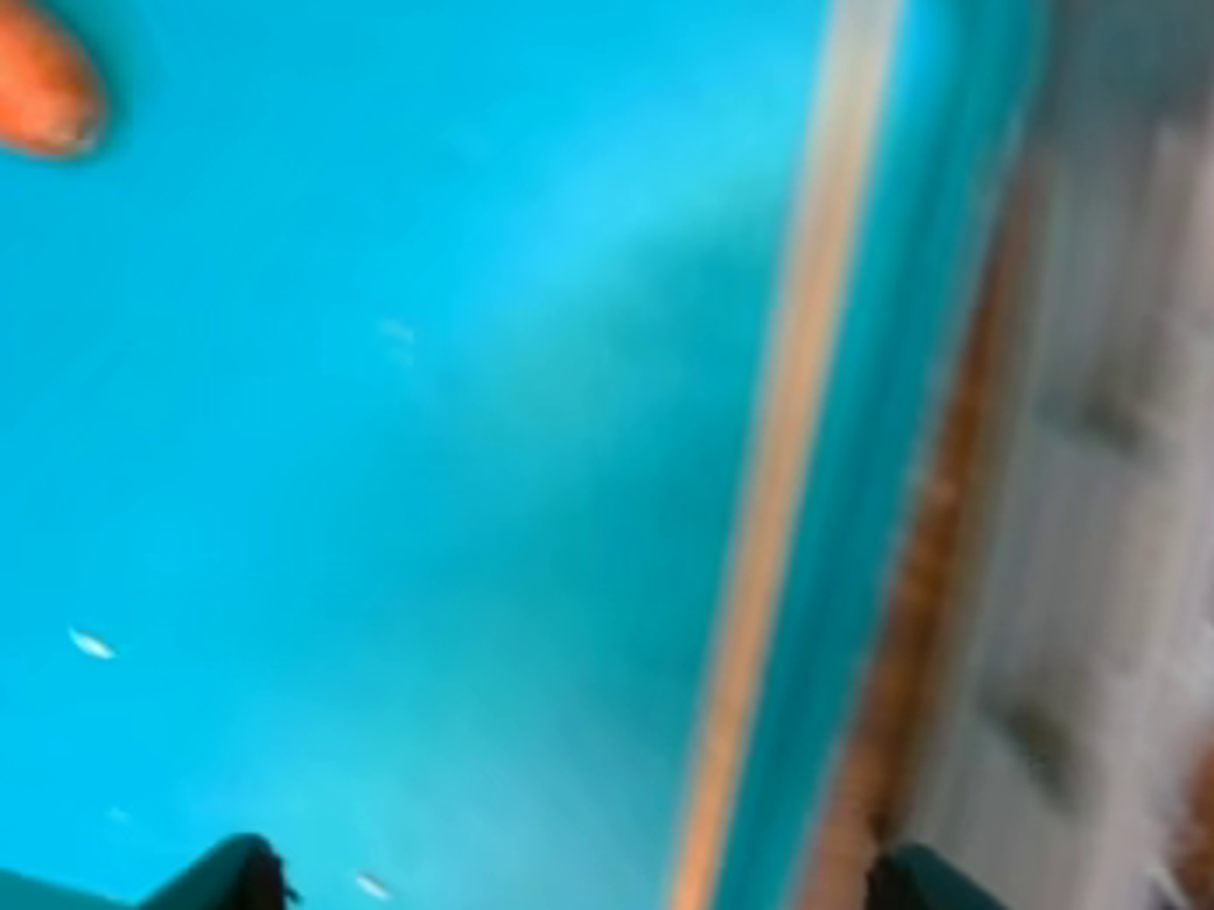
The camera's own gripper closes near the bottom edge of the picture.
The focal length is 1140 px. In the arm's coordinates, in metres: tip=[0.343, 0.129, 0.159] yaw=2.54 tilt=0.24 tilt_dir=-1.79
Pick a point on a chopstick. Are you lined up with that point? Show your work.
Chopstick: at (792, 460)
Where the gripper would land: (643, 493)
Offset right in the picture ≈ 0.032 m
Offset up in the picture ≈ 0.008 m
Picture right, in the arm's axes = (cos(yaw), sin(yaw)) = (cos(2.54), sin(2.54)) = (-0.824, 0.566)
Picture up, in the arm's axes = (-sin(yaw), cos(yaw)) = (-0.566, -0.824)
Move = offset right × picture right + offset up × picture up = 0.032 × (-0.824, 0.566) + 0.008 × (-0.566, -0.824) = (-0.031, 0.012) m
Target = tip + move = (0.343, 0.129) + (-0.031, 0.012) = (0.312, 0.141) m
Length of the move = √((-0.031)² + 0.012²) = 0.033 m
Lined up (within 0.02 m)? 0.033 ≥ 0.02, so no
